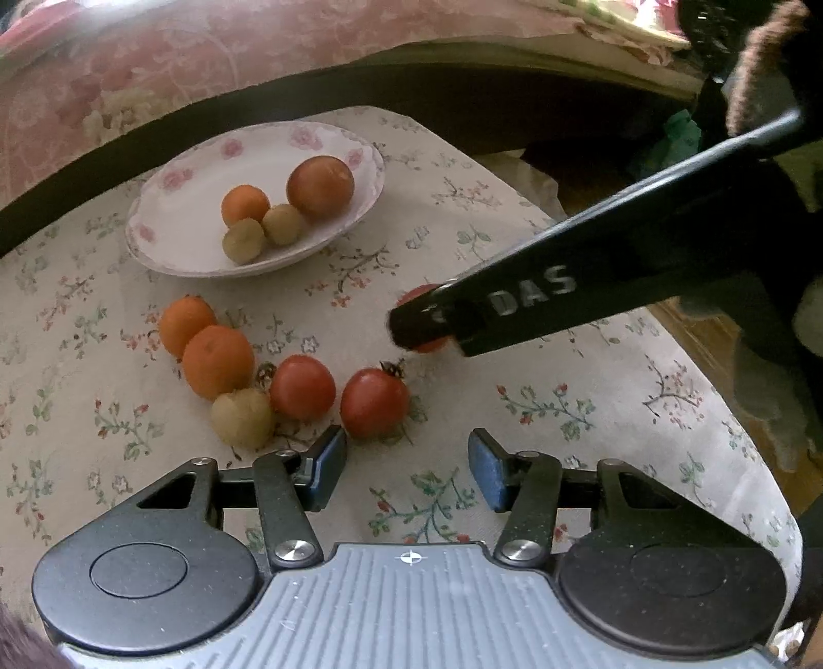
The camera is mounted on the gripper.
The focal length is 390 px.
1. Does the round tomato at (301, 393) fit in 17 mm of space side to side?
no
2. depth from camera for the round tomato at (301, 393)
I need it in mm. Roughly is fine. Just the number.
157
